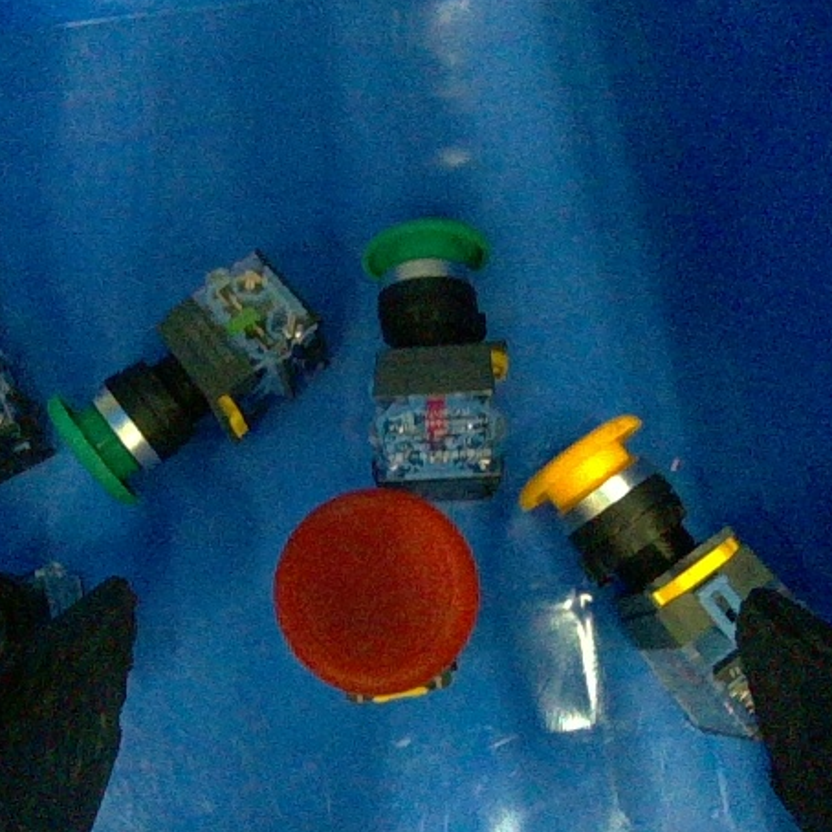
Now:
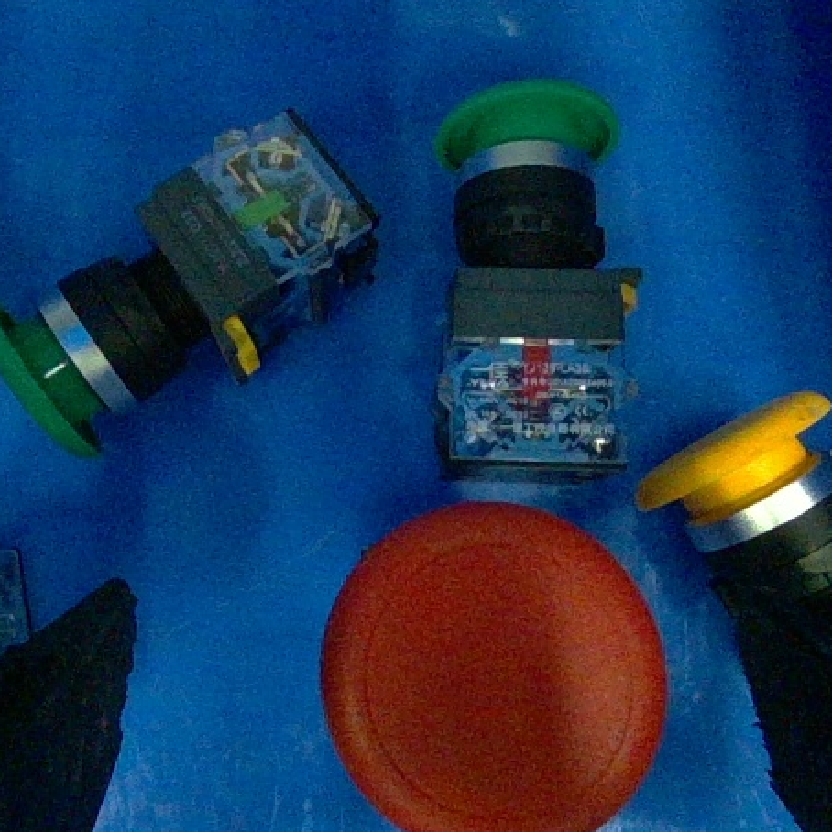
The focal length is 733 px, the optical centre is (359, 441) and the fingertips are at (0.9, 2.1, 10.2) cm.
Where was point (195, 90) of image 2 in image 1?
[194, 239]
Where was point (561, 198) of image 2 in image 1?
[447, 297]
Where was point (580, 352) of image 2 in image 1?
[465, 401]
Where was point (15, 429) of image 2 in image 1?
[77, 487]
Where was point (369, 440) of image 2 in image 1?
[329, 478]
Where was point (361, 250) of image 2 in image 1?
[312, 343]
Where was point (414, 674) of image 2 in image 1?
[322, 584]
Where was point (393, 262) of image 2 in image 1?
[344, 350]
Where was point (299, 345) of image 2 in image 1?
[277, 414]
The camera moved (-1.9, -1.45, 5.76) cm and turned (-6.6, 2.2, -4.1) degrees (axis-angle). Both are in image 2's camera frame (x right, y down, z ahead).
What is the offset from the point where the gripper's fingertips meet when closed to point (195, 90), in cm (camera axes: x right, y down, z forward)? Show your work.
In image 1: (194, 239)
Lens distortion: small
Without the rotation = (194, 239) rotated by (6.6, -2.2, 4.1) degrees = (176, 129)
Shift in y = 129 − 90 = 39 px
Pixels from centre = 129 − 441 = -312 px
Depth = (focal length × move down − pixels from centre × move ahead) / shift = (733 × (-1.45) − (-312) × 5.76) / 39 = (-1062.85 − (-1797.12)) / 39 = 734.27 / 39 = 18.8 cm
Right of the camera = (x − centre x) × depth / focal length = (195 − 359) × 18.8 / 733 = -4.2 cm
Down from the camera = (y − centre y) × depth / focal length = (90 − 441) × 18.8 / 733 = -9.0 cm
Offset = (right, down, depth) − fingertips = (-4.2, -9.0, 18.8) − (0.9, 2.1, 10.2) = (-5.1, -11.1, 8.6) cm
Between the fingers? no
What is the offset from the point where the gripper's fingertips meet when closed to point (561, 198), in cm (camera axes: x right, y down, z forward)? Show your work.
In image 1: (447, 297)
Lens distortion: small
Without the rotation = (447, 297) rotated by (6.6, -2.2, 4.1) degrees = (434, 214)
Shift in x = 434 − 561 = -127 px
Pixels from centre = 434 − 359 = 75 px
Depth = (focal length × move right − pixels from centre × move ahead) / shift = (733 × (-1.9) − 75 × 5.76) / (-127) = (-1392.7 − 432) / (-127) = -1824.7 / (-127) = 14.4 cm
Right of the camera = (x − centre x) × depth / focal length = (561 − 359) × 14.4 / 733 = 4.0 cm
Down from the camera = (y − centre y) × depth / focal length = (198 − 441) × 14.4 / 733 = -4.8 cm
Offset = (right, down, depth) − fingertips = (4.0, -4.8, 14.4) − (0.9, 2.1, 10.2) = (3.1, -6.9, 4.2) cm
Between the fingers? no
